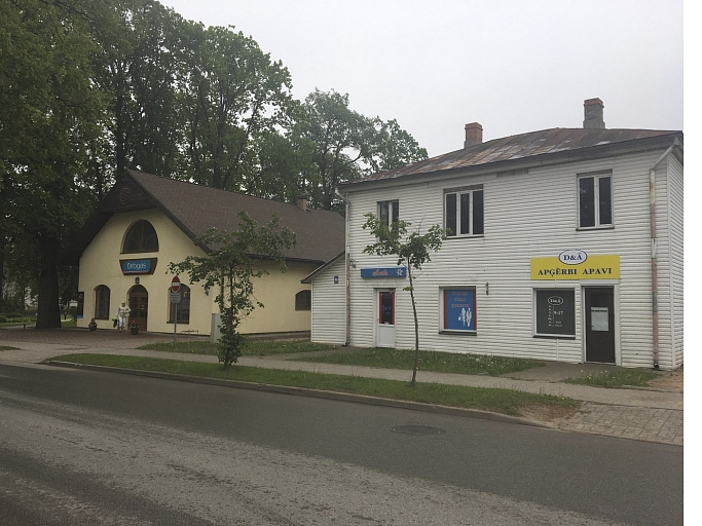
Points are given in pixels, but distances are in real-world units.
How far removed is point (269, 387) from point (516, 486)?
7.12 m

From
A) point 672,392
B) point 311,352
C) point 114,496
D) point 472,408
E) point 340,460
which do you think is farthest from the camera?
point 311,352

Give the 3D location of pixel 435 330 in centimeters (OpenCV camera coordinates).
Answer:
(277, 222, 1911)

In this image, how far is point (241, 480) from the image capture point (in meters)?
5.66

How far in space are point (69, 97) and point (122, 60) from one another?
21.1m

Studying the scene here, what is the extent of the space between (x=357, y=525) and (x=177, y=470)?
2.32 m

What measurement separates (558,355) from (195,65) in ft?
110

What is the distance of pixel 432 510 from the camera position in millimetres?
4952

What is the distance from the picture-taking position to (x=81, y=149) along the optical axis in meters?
23.4

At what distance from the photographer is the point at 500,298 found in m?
17.8

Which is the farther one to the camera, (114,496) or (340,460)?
(340,460)

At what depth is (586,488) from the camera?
5.70 metres

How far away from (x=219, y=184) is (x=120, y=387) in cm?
3181

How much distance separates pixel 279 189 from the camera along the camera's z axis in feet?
146

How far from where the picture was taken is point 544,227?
17144 millimetres

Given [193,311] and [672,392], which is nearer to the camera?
[672,392]

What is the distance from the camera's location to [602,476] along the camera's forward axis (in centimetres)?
615

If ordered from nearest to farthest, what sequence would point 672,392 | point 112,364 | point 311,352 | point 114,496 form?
point 114,496
point 672,392
point 112,364
point 311,352

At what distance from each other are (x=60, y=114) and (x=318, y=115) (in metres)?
35.4

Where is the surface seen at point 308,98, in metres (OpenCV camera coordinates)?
(-3.87, -15.10, 52.78)

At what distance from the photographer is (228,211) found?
29561 mm

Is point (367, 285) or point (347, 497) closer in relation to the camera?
point (347, 497)

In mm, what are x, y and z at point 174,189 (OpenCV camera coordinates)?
(-8843, -3675, 28642)
